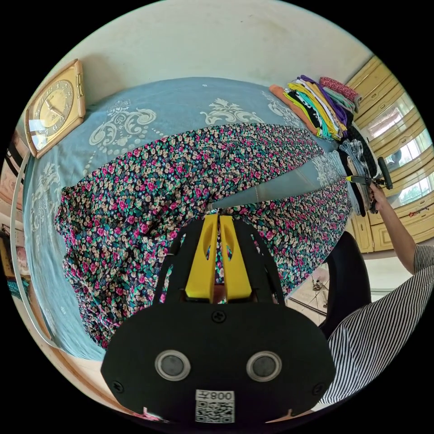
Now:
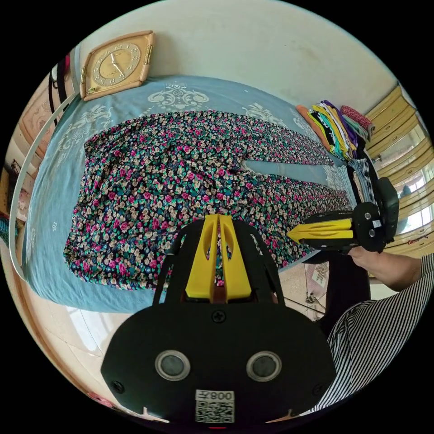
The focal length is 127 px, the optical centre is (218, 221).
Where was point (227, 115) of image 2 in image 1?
[182, 137]
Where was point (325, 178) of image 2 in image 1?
[316, 177]
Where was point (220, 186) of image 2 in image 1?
hidden
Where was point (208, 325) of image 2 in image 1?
on the gripper
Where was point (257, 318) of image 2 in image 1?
on the gripper
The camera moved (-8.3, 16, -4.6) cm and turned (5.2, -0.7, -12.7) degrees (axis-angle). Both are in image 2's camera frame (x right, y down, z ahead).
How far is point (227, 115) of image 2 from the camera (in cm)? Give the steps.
Same point in image 1: (182, 137)
Lens distortion: too large to triangulate
Estimated depth ≈ 37.4 cm
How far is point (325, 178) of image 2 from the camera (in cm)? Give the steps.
Same point in image 1: (316, 177)
Lens distortion: too large to triangulate
Estimated depth ≈ 47.5 cm
